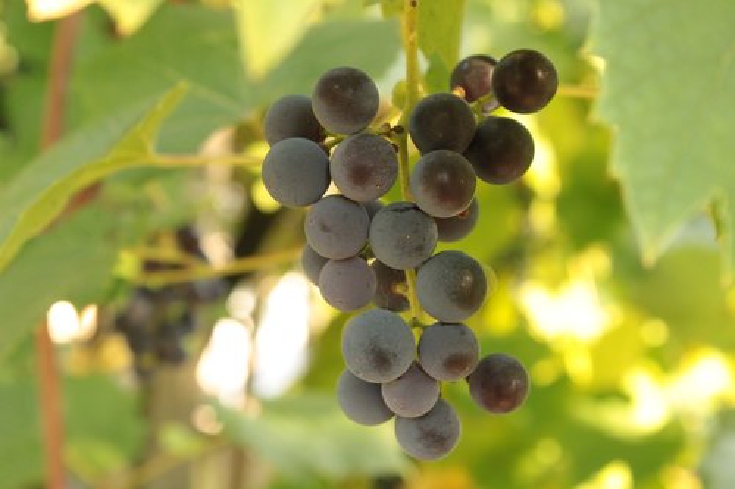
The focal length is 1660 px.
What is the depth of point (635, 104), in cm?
32.0
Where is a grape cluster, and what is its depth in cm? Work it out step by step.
Position in the image: (407, 232)
Opposite edges: (360, 71), (413, 455)
Size in pixels = sqrt((413 - 360)**2 + (455 - 71)**2) = 388 px
True size ~ 8.1 cm
Distance from the camera = focal length * true size / size in pixels = 1660 * 8.1 / 388 = 34.7 cm
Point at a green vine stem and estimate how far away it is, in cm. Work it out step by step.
Position in the image: (218, 270)
Opposite edges: (134, 282), (300, 253)
Size in pixels = sqrt((300 - 134)**2 + (282 - 253)**2) = 169 px
True size ~ 5.5 cm
Distance from the camera = focal length * true size / size in pixels = 1660 * 5.5 / 169 = 54.0 cm
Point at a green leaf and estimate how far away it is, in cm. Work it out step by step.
Position in the image: (315, 439)
Opposite edges: (221, 419), (404, 458)
Size in pixels = sqrt((404 - 221)**2 + (458 - 419)**2) = 187 px
True size ~ 7.9 cm
Distance from the camera = focal length * true size / size in pixels = 1660 * 7.9 / 187 = 70.1 cm
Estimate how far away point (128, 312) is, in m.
0.663
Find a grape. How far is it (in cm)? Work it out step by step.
Position in the image: (377, 345)
Opposite edges: (355, 316), (399, 376)
Size in pixels = sqrt((399 - 355)**2 + (376 - 316)**2) = 74 px
True size ~ 1.5 cm
Distance from the camera = focal length * true size / size in pixels = 1660 * 1.5 / 74 = 33.6 cm
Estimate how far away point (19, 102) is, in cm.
66.3
